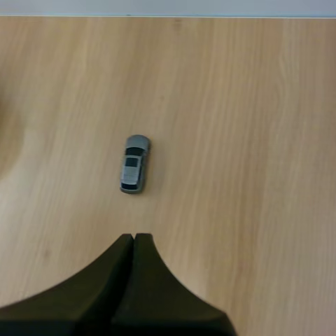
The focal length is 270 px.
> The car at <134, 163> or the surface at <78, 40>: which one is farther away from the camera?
The surface at <78, 40>.
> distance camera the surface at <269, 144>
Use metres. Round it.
0.29 metres.
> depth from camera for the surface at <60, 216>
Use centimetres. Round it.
32 centimetres.
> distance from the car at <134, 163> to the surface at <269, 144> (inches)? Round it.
6 inches.
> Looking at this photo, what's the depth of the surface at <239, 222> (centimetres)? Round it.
28 centimetres.
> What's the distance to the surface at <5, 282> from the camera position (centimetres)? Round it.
31 centimetres.
